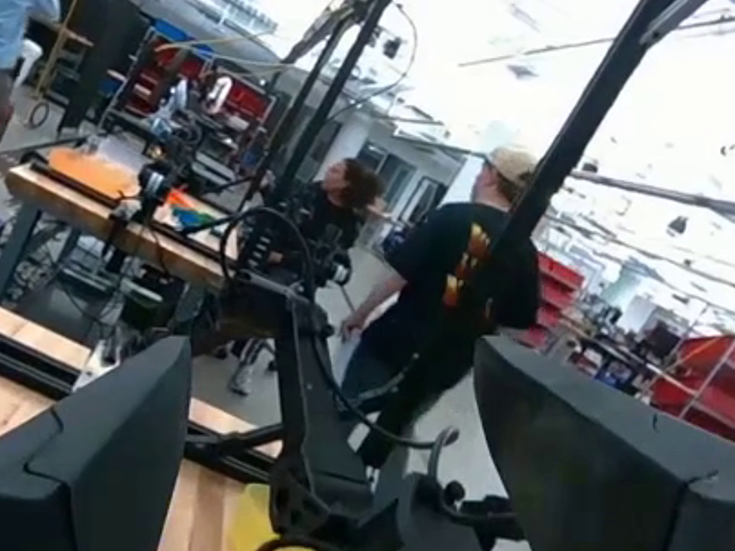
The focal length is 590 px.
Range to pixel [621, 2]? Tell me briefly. Pixel [621, 2] appears at a camera distance of 12.1 feet.
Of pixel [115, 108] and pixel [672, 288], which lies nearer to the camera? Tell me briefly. Of pixel [115, 108] and pixel [672, 288], the camera is closer to pixel [115, 108].
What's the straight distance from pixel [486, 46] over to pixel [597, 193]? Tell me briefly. From pixel [486, 46] to pixel [597, 193] it is 5.0 feet.
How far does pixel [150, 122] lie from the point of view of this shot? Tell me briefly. The range from the camera to pixel [150, 122] is 9.6 feet.
